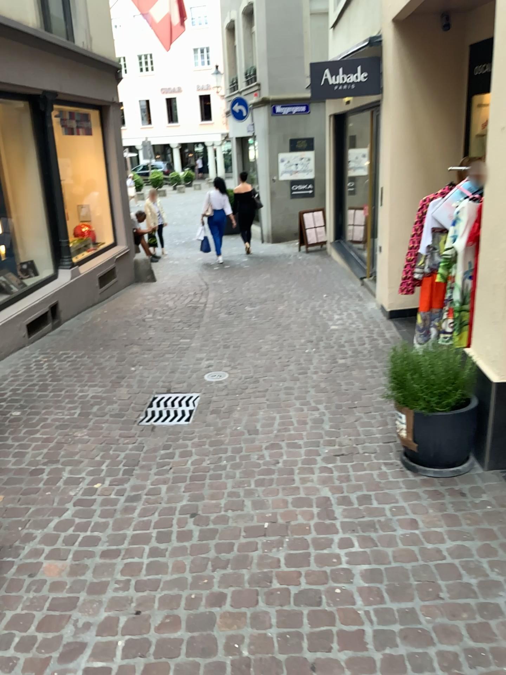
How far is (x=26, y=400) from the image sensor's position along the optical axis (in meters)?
4.32

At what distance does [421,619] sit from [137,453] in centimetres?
196

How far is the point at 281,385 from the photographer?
4414 mm

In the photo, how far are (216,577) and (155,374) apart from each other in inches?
105

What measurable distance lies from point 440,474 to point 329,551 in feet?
2.79

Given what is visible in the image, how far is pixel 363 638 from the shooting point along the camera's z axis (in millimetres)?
1968

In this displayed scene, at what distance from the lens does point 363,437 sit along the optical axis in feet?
11.4

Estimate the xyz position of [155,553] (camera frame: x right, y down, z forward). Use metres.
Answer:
(-0.43, 0.99, 2.50)

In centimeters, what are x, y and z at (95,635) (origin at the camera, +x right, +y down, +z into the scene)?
(-57, 112, 206)

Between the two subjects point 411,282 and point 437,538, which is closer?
point 437,538

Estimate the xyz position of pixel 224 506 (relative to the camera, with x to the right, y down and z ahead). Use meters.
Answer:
(-0.14, 0.88, 2.83)

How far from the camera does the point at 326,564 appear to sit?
2354 mm

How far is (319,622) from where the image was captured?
2.06 m

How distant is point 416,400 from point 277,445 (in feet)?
3.12

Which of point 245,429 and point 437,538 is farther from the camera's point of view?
point 245,429

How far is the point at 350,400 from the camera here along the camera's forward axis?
405cm

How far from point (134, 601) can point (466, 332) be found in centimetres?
247

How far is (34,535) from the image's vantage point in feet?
8.69

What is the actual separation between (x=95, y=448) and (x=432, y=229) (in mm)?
2556

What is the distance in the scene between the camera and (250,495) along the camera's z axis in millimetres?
2908
